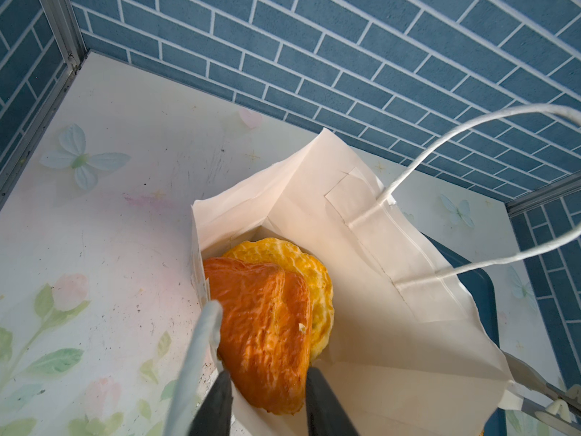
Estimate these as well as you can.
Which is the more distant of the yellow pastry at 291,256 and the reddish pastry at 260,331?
yellow pastry
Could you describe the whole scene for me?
An open white paper bag with pale handles lies on a floral-patterned surface, with golden, pastry-like items inside. Dark gripper fingers reach in from the bottom edge. Behind it all is a wall with a blue brick-like tile pattern.
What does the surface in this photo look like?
It is a pale tabletop decorated with soft flowers, leaves and butterflies.
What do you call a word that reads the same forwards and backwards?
A palindrome
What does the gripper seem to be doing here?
Bagging or unbagging baked goods
